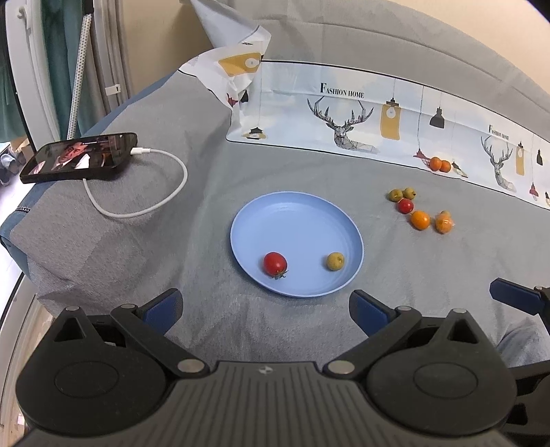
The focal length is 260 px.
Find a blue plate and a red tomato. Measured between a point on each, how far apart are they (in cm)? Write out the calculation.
Blue plate: at (296, 220), depth: about 41.1 cm
Red tomato: at (275, 263), depth: about 33.1 cm
Gap across the image: about 6.8 cm
Depth gap = 41.1 - 33.1 = 8.0 cm
Total distance = sqrt(gap across the image^2 + depth gap^2) = sqrt(6.8^2 + 8.0^2) = 10.5 cm
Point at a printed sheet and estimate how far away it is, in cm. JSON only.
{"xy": [378, 117], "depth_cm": 63.4}
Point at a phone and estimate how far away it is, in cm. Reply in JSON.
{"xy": [79, 158], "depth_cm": 22.3}
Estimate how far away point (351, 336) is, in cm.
29.1
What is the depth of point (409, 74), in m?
0.546
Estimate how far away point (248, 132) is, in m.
0.617
